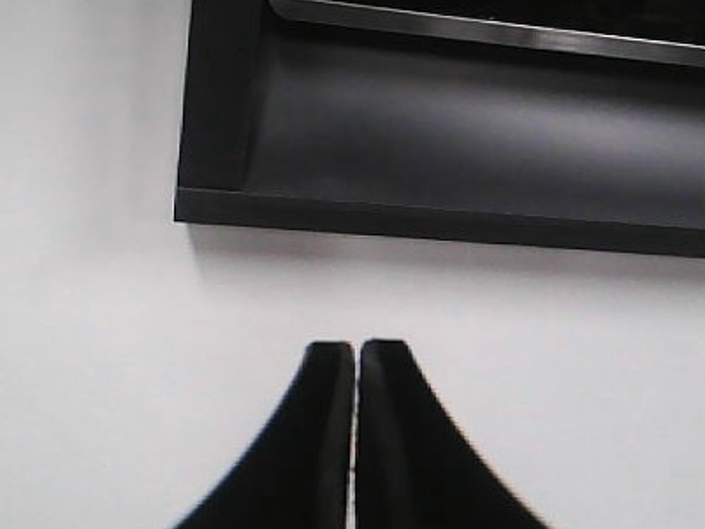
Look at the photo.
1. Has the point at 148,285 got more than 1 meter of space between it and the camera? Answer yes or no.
no
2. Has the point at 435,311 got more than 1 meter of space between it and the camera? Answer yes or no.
no
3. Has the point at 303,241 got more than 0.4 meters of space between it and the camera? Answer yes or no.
yes
